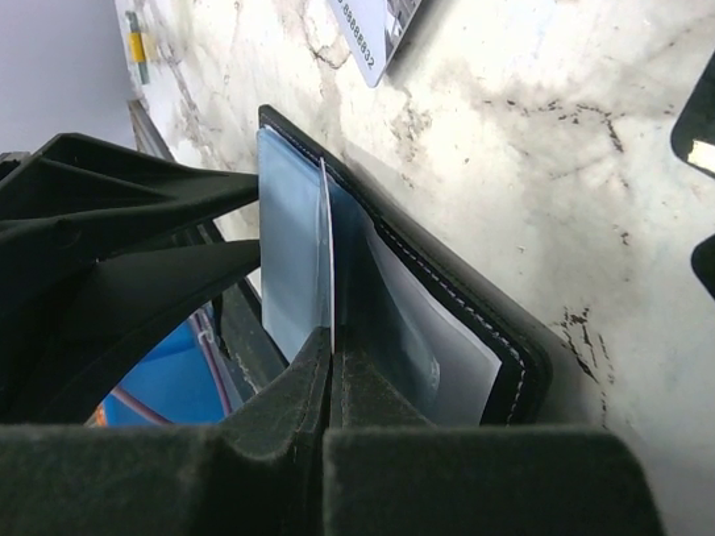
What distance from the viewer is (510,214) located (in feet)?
0.320

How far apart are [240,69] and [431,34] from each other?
0.139m

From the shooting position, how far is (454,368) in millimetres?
117

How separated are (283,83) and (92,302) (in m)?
0.112

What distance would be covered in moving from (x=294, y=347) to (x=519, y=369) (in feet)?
0.391

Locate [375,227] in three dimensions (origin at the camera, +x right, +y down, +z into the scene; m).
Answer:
(0.005, -0.011, 0.136)

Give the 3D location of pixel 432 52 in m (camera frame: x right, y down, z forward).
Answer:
(0.015, -0.044, 0.106)

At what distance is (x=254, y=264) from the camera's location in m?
0.227

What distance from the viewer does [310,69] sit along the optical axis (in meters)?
0.160

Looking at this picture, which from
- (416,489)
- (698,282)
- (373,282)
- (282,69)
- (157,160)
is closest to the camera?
(416,489)

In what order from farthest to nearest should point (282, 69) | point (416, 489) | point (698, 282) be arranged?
1. point (282, 69)
2. point (698, 282)
3. point (416, 489)

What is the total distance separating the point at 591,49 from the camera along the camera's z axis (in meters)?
0.074

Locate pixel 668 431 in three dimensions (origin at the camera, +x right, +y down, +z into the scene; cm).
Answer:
(4.8, 2.5, 7.8)

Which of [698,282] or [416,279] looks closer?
[698,282]

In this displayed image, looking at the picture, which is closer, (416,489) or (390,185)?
(416,489)

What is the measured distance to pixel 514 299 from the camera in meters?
0.102

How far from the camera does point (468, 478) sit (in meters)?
0.032

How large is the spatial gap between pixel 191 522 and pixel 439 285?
0.295 ft

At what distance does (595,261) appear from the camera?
0.272ft

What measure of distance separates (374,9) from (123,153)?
0.458 ft

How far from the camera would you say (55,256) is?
0.519ft

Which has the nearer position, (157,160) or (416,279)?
(416,279)

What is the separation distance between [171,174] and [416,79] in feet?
0.433
